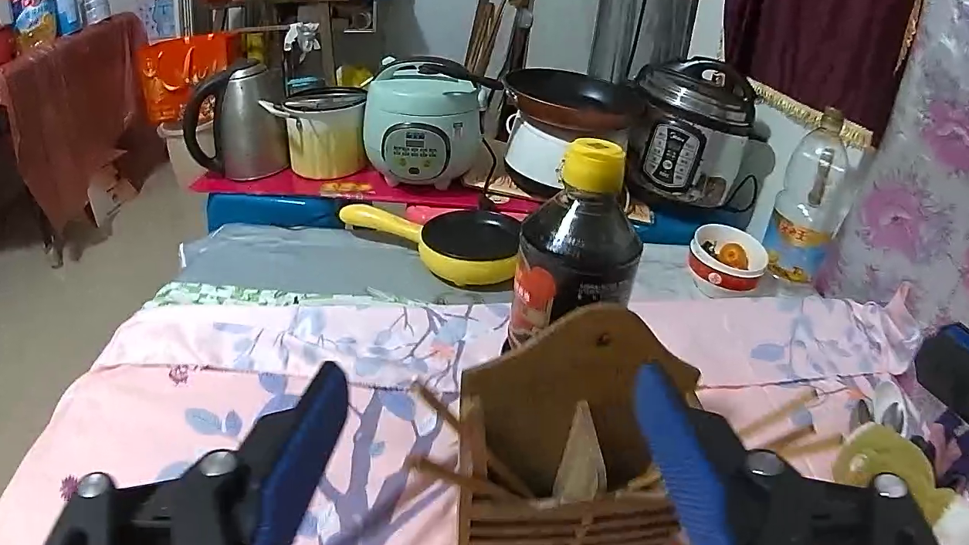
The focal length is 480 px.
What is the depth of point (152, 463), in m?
0.296
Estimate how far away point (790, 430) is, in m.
0.395
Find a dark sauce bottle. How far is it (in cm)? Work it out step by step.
Pixel: (577, 244)
Endpoints: (519, 239), (641, 256)
Apparent span = sqrt((641 - 519)**2 + (256 - 239)**2) = 123 px
Actual span ~ 7.2 cm
Depth = focal length * actual span / apparent span = 480 * 7.2 / 123 = 28.1 cm
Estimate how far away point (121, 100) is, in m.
1.363
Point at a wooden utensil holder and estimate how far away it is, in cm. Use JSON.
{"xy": [562, 499], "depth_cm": 22.0}
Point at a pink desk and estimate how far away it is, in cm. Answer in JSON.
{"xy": [129, 446], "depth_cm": 30.1}
